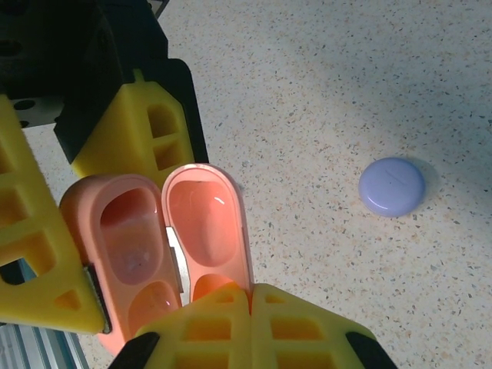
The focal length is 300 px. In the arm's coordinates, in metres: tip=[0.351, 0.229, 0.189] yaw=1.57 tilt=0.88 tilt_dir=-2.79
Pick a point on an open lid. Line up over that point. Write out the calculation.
Open lid: at (206, 223)
Spot straight below the gripper: (334, 296)
Error right in the picture ≈ -0.006 m
Error up in the picture ≈ 0.020 m
Picture right, in the arm's axes = (cos(yaw), sin(yaw)) = (cos(1.57), sin(1.57)) = (0.001, 1.000)
Picture up, in the arm's axes = (-sin(yaw), cos(yaw)) = (-1.000, 0.001)
Move = error right * picture right + error up * picture up = -0.006 * (0.001, 1.000) + 0.020 * (-1.000, 0.001) = (-0.020, -0.006) m
Goal = tip + move = (0.351, 0.229) + (-0.020, -0.006) = (0.331, 0.223) m
Length of the move = sqrt((-0.020)^2 + (-0.006)^2) = 0.021 m
Already lined up (within 0.02 m)? 0.021 >= 0.02, so no
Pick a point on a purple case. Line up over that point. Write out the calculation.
Purple case: at (392, 187)
Spot straight below the gripper: (334, 296)
Error right in the picture ≈ 0.056 m
Error up in the picture ≈ 0.081 m
Picture right, in the arm's axes = (cos(yaw), sin(yaw)) = (cos(1.57), sin(1.57)) = (0.001, 1.000)
Picture up, in the arm's axes = (-sin(yaw), cos(yaw)) = (-1.000, 0.001)
Move = error right * picture right + error up * picture up = 0.056 * (0.001, 1.000) + 0.081 * (-1.000, 0.001) = (-0.081, 0.056) m
Goal = tip + move = (0.351, 0.229) + (-0.081, 0.056) = (0.270, 0.285) m
Length of the move = sqrt((-0.081)^2 + 0.056^2) = 0.098 m
Already lined up (within 0.02 m)? 0.098 >= 0.02, so no
